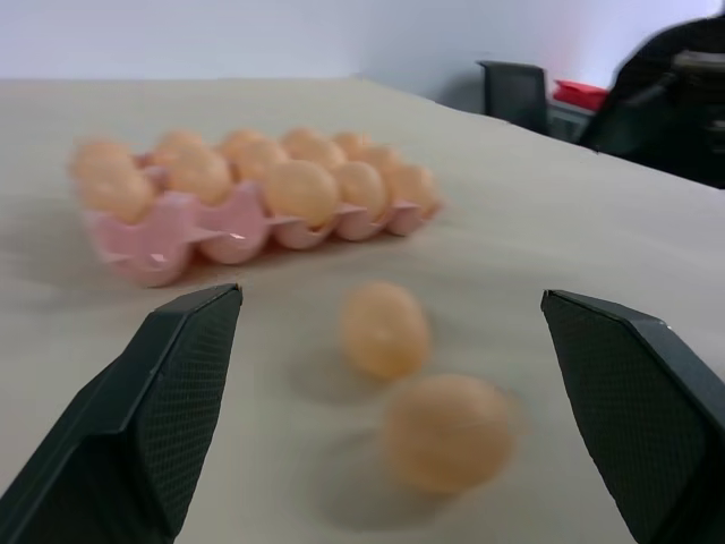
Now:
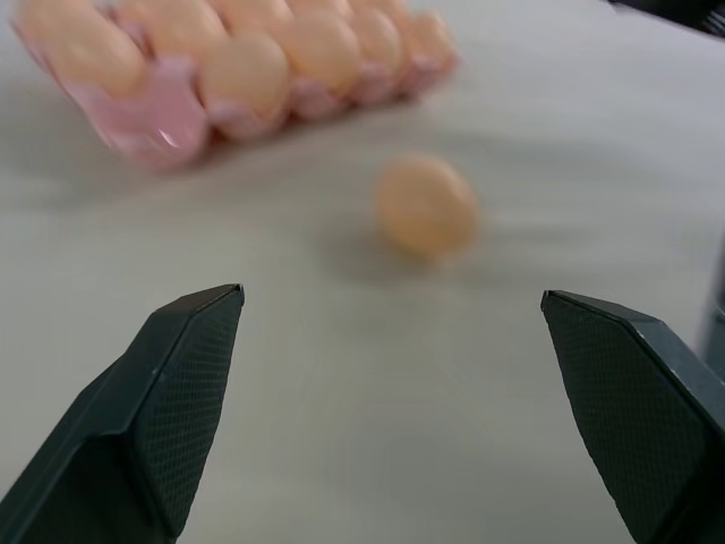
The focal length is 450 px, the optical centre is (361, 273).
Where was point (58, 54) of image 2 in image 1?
[86, 188]
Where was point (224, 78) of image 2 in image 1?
[217, 211]
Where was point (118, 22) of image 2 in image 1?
[144, 167]
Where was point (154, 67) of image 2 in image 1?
[159, 200]
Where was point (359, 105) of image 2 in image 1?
[345, 240]
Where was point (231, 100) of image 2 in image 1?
[217, 229]
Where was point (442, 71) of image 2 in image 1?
[427, 216]
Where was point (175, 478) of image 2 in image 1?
on the gripper
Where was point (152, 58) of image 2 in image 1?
[161, 194]
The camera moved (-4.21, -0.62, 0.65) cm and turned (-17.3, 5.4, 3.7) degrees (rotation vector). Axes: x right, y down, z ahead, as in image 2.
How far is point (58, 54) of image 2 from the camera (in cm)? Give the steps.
In image 1: (86, 188)
Lens distortion: small
With the camera's turn undone = (86, 188) rotated by (17.3, -5.4, -3.7) degrees = (-23, 45)
Disparity in x = -23 − 58 = -81 px
Pixels from centre = -23 − 361 = -384 px
Depth = (focal length × move right − pixels from centre × move ahead) ÷ disparity = (450 × (-4.21) − (-384) × 0.65) ÷ (-81) = (-1894.5 − (-249.6)) ÷ (-81) = -1644.9 ÷ (-81) = 20.3 cm
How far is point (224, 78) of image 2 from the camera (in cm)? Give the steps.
In image 1: (217, 211)
Lens distortion: small
With the camera's turn undone = (217, 211) rotated by (17.3, -5.4, -3.7) degrees = (143, 69)
Disparity in x = 143 − 224 = -81 px
Pixels from centre = 143 − 361 = -218 px
Depth = (focal length × move right − pixels from centre × move ahead) ÷ disparity = (450 × (-4.21) − (-218) × 0.65) ÷ (-81) = (-1894.5 − (-141.7)) ÷ (-81) = -1752.8 ÷ (-81) = 21.6 cm
